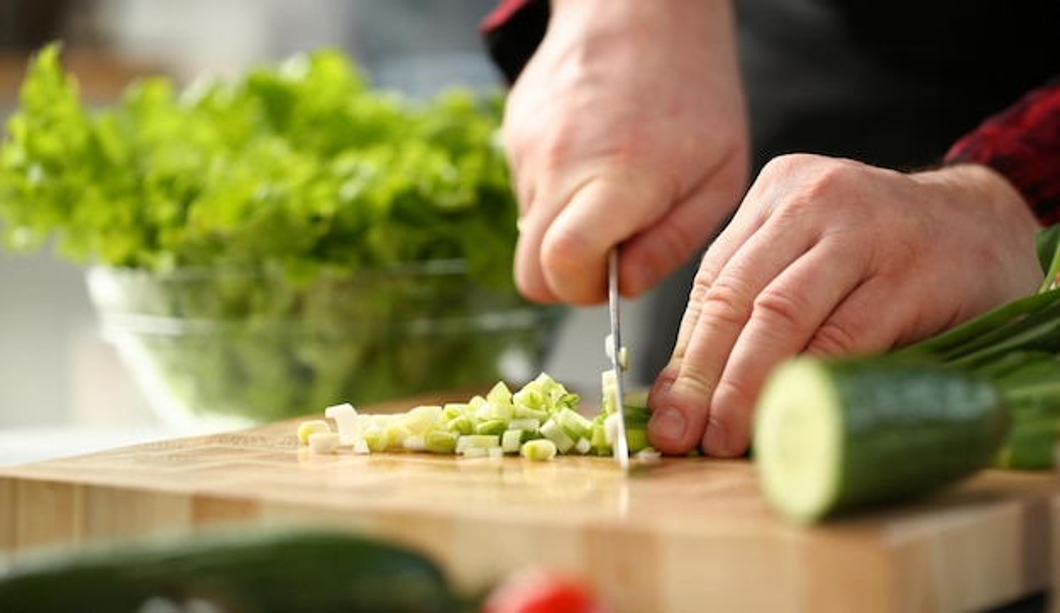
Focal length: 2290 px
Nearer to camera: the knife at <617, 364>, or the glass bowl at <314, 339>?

The knife

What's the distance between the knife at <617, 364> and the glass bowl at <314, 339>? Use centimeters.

35.1 cm

